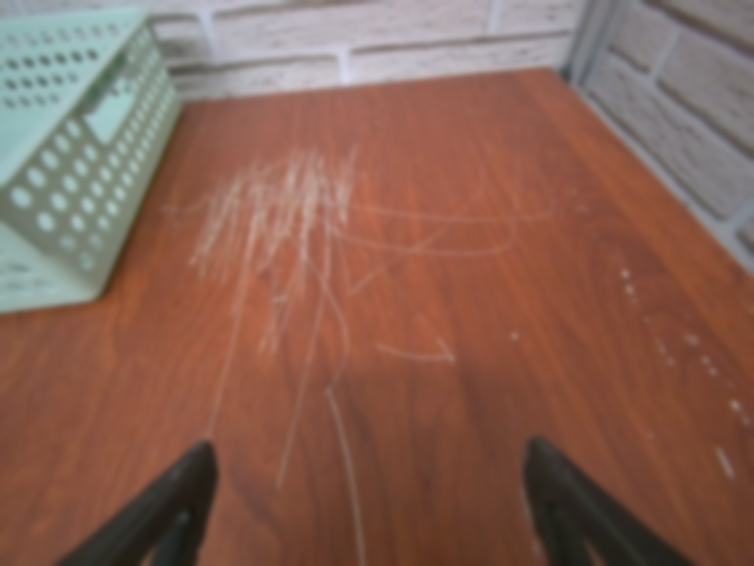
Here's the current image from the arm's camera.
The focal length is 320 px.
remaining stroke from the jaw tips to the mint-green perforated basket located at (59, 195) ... 11.9 cm.
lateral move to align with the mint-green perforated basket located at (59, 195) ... 18.4 cm to the left.
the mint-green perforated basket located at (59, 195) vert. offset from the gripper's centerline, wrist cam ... 4.7 cm up.
